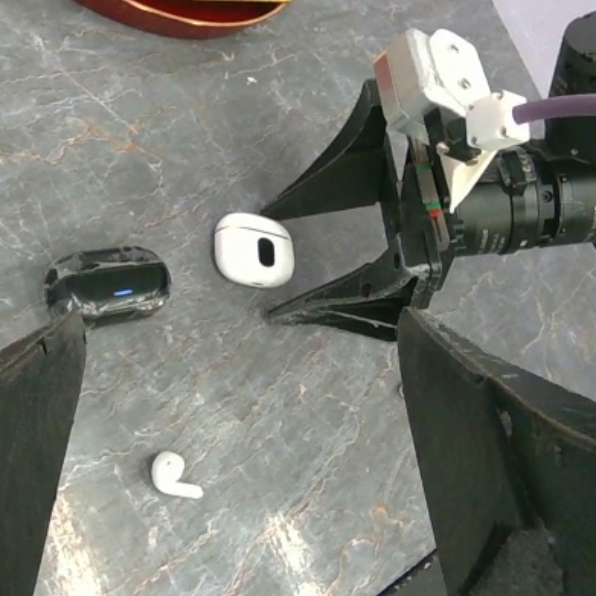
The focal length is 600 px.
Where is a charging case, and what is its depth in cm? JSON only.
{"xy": [255, 246], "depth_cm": 36.1}
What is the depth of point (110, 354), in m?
0.308
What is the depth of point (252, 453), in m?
0.332
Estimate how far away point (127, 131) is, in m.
0.368
